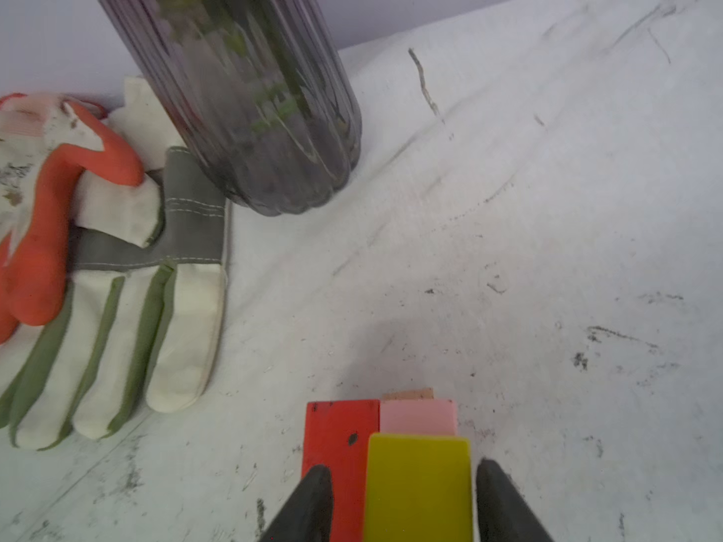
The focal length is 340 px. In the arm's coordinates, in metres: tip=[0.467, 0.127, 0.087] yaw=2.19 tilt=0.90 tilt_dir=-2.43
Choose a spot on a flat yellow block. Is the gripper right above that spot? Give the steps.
Flat yellow block: pixel (416, 500)
Going straight down, the gripper lands at: (396, 478)
Offset right in the picture ≈ 0.006 m
Offset up in the picture ≈ -0.005 m
Picture right, in the arm's axes = (cos(yaw), sin(yaw)) = (cos(2.19), sin(2.19)) = (-0.580, 0.814)
Picture up, in the arm's axes = (-sin(yaw), cos(yaw)) = (-0.814, -0.580)
Move = offset right · picture right + offset up · picture up = 0.006 · (-0.580, 0.814) + (-0.005) · (-0.814, -0.580) = (0.001, 0.008) m
Goal = tip + move = (0.467, 0.127) + (0.001, 0.008) = (0.468, 0.135) m
Length of the move = √(0.001² + 0.008²) = 0.008 m
Lined up (within 0.02 m)? 0.008 < 0.02, so yes
